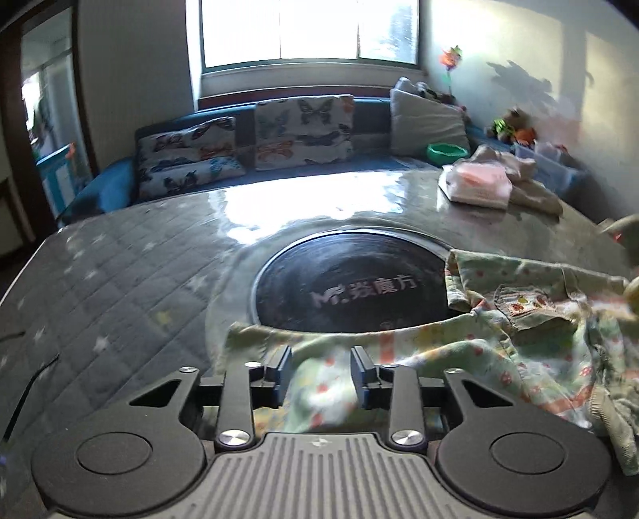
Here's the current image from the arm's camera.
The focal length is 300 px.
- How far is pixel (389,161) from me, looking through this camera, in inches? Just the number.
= 68
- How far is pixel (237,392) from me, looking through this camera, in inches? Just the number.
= 3
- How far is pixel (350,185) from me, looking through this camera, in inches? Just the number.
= 21
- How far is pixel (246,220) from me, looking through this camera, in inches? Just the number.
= 17
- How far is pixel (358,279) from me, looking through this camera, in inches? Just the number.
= 13
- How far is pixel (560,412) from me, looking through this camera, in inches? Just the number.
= 7
